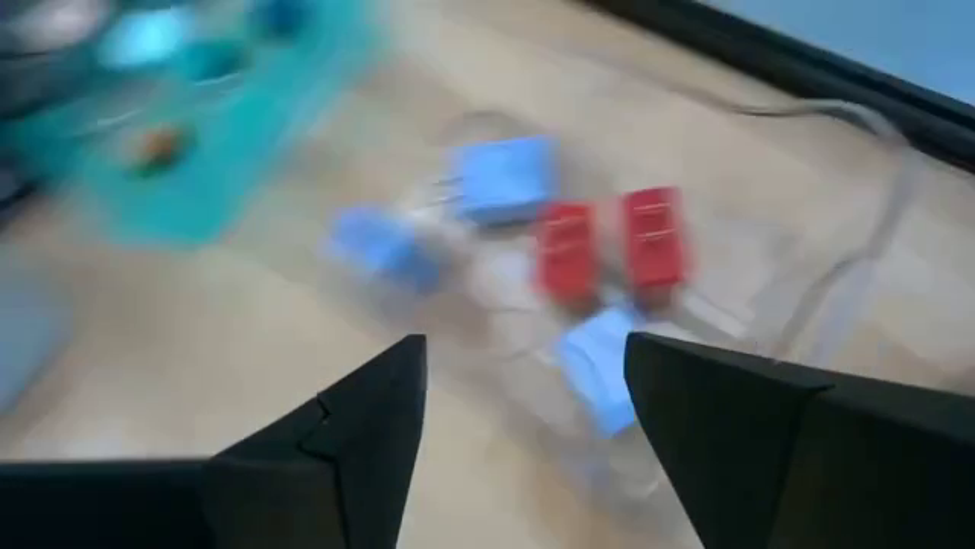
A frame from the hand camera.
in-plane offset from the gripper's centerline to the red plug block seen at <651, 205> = Right by 0.07 m, then up by 0.00 m
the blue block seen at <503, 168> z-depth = 0.30 m
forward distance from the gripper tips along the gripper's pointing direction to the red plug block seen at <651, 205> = 0.14 m
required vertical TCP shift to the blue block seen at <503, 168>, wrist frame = Up by 0.01 m
